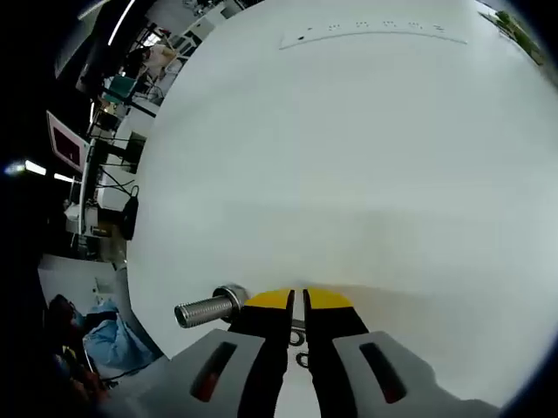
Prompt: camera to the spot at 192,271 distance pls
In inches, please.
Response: 7.7 in

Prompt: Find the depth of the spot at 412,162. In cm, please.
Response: 11.4 cm

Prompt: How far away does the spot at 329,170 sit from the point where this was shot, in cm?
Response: 14.2 cm

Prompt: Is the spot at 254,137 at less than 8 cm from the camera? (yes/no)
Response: no

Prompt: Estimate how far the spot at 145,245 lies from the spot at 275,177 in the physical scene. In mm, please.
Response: 323 mm

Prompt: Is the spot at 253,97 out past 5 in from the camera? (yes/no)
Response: yes

